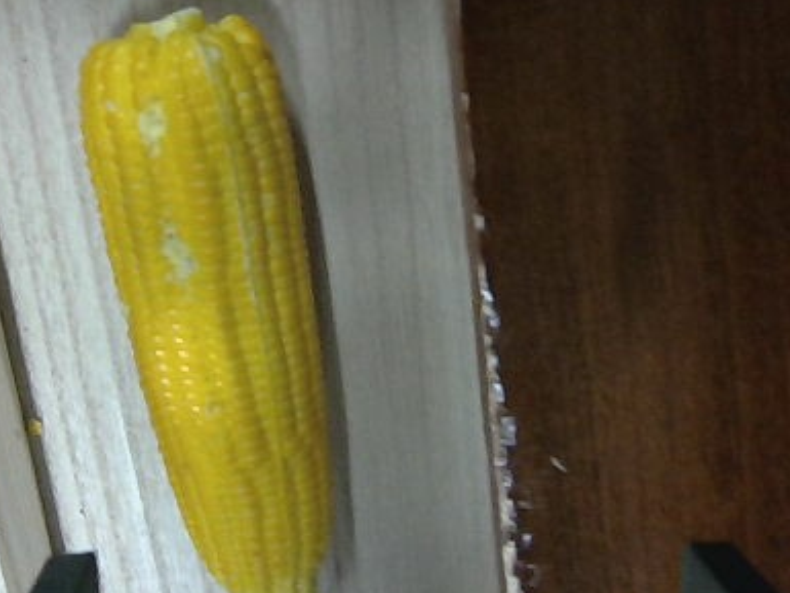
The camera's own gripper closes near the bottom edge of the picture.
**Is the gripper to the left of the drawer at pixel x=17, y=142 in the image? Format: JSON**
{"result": false}

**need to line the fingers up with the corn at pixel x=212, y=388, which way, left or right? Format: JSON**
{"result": "left"}

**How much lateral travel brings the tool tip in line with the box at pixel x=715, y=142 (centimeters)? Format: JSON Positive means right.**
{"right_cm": 6.7}

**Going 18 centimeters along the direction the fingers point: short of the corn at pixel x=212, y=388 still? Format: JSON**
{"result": false}

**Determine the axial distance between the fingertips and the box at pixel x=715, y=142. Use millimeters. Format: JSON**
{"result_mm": 35}

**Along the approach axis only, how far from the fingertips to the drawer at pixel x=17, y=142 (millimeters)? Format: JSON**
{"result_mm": 112}

